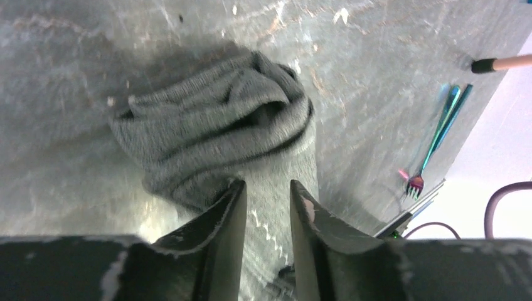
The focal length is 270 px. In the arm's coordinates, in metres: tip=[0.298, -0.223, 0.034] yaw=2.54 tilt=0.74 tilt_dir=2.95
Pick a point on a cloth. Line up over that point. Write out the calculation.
Cloth: at (220, 128)
Going straight down, the gripper lands at: (259, 179)
Gap right in the picture ≈ -0.020 m
Gap up in the picture ≈ 0.041 m
Picture right, in the arm's axes = (cos(yaw), sin(yaw)) = (cos(2.54), sin(2.54)) = (-0.824, 0.566)
Picture up, in the arm's axes = (-sin(yaw), cos(yaw)) = (-0.566, -0.824)
Move = gap right · picture right + gap up · picture up = -0.020 · (-0.824, 0.566) + 0.041 · (-0.566, -0.824) = (-0.007, -0.045) m
Target = tip + move = (0.298, -0.223) + (-0.007, -0.045) = (0.291, -0.268) m
Length of the move = √((-0.007)² + (-0.045)²) = 0.046 m
Lined up before moving (within 0.02 m)? 0.046 ≥ 0.02, so no
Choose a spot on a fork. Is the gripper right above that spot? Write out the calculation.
Fork: at (448, 113)
Going straight down, the gripper lands at: (259, 179)
Gap right in the picture ≈ 0.331 m
Gap up in the picture ≈ -0.069 m, ignoring height (the point only appears above the landing spot because of the viewpoint)
Picture right, in the arm's axes = (cos(yaw), sin(yaw)) = (cos(2.54), sin(2.54)) = (-0.824, 0.566)
Picture up, in the arm's axes = (-sin(yaw), cos(yaw)) = (-0.566, -0.824)
Move = gap right · picture right + gap up · picture up = 0.331 · (-0.824, 0.566) + (-0.069) · (-0.566, -0.824) = (-0.234, 0.244) m
Target = tip + move = (0.298, -0.223) + (-0.234, 0.244) = (0.064, 0.021) m
Length of the move = √((-0.234)² + 0.244²) = 0.338 m
Lined up (within 0.02 m)? 0.338 ≥ 0.02, so no
